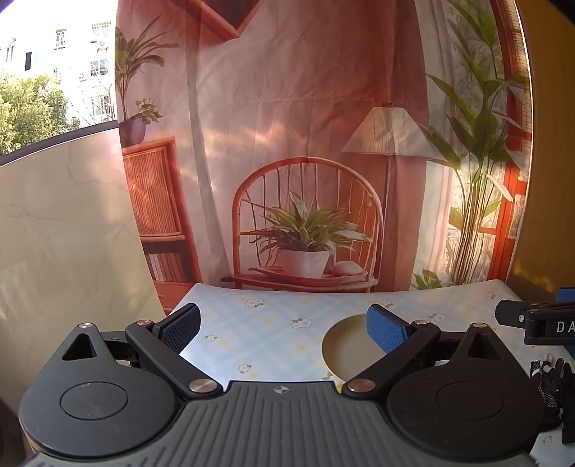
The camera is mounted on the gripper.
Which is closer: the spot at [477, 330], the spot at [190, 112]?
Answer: The spot at [477, 330], it seems.
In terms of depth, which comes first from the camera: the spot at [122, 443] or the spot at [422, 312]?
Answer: The spot at [122, 443] is the nearer one.
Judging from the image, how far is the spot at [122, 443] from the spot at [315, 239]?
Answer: That's roughly 0.690 m.
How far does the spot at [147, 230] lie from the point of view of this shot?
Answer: About 0.765 m.
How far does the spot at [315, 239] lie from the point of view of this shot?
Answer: Approximately 0.713 m.
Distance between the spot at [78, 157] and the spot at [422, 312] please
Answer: About 1.132 m.
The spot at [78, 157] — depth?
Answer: Somewhere near 0.700 m.
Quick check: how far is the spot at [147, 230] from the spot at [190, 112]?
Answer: About 0.383 m, straight-line.
